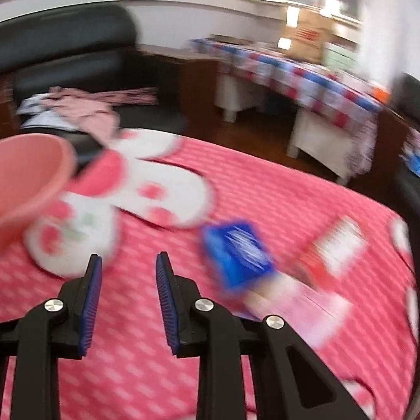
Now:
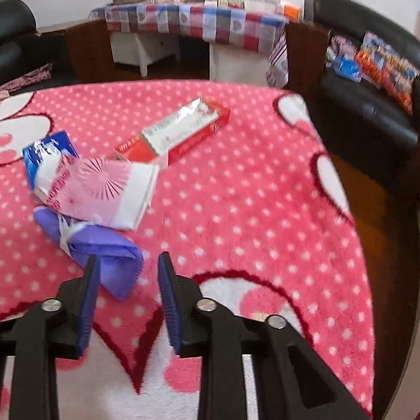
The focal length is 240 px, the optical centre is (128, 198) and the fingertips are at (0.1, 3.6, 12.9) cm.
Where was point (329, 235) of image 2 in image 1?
[402, 353]
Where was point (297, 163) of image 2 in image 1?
[398, 292]
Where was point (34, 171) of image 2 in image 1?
[236, 270]
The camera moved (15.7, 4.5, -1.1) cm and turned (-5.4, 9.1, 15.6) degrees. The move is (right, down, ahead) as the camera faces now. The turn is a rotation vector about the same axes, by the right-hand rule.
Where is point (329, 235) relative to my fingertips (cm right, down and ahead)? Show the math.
Same point in image 1: (402, 353)
Lens distortion: too large to triangulate
Depth by eye ≈ 14.5 cm
Right of the camera ≈ 16.7 cm
Down from the camera ≈ 3.1 cm
Offset = (right, down, depth) - fingertips = (16.7, 3.1, 14.5) - (0.1, 3.6, 12.9) = (16.6, -0.5, 1.6) cm
Would closing now pinch that exact spot? no
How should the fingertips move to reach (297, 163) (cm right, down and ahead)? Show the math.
Same point in image 1: (398, 292)
Lens distortion: too large to triangulate
Depth by eye ≈ 19.2 cm
Right of the camera ≈ 16.7 cm
Down from the camera ≈ -3.4 cm
Offset = (right, down, depth) - fingertips = (16.7, -3.4, 19.2) - (0.1, 3.6, 12.9) = (16.6, -7.0, 6.3) cm
Would closing now pinch that exact spot? no
